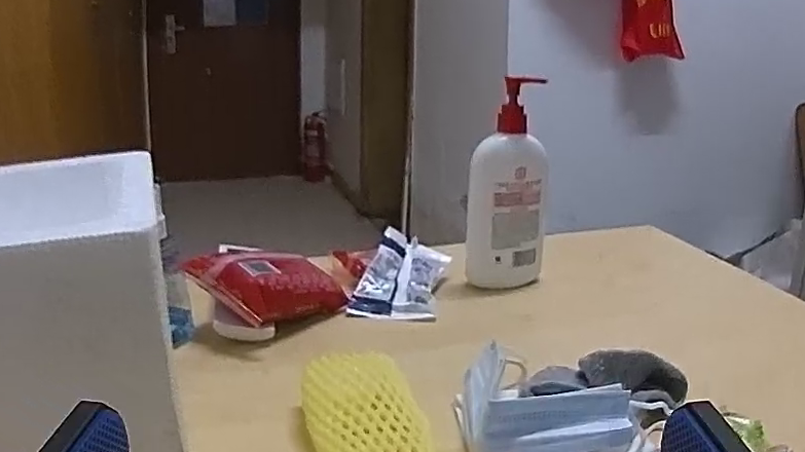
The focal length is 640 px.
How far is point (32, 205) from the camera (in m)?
0.363
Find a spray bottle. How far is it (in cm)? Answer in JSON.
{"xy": [506, 166], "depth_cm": 56.4}
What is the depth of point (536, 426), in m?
0.325
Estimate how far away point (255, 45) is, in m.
4.041
